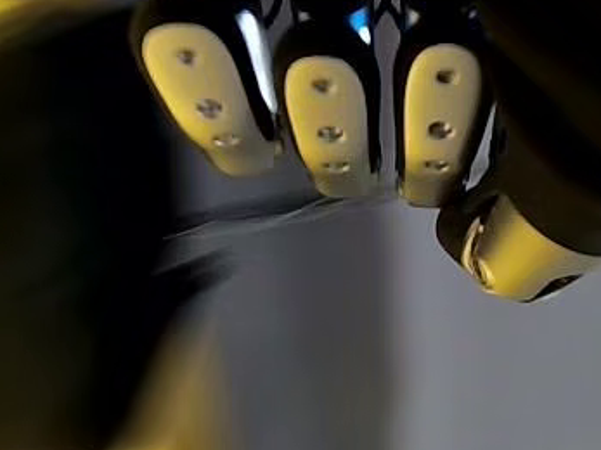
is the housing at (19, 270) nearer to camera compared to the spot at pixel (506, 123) no
